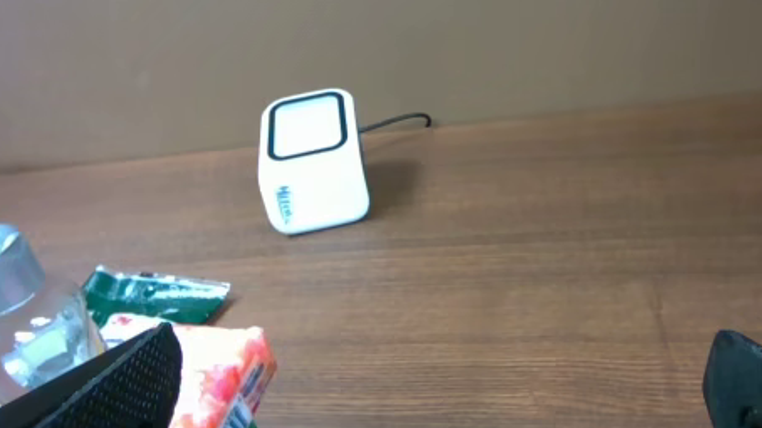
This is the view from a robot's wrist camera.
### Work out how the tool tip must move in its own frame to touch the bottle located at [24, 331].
left: 162 mm; down: 77 mm; forward: 88 mm

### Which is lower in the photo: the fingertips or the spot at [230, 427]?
the spot at [230, 427]

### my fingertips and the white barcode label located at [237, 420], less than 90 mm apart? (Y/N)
N

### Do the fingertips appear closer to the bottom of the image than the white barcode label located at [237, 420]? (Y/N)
N

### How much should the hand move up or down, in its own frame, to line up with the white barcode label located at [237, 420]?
down: 95 mm

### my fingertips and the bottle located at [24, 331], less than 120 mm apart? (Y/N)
N

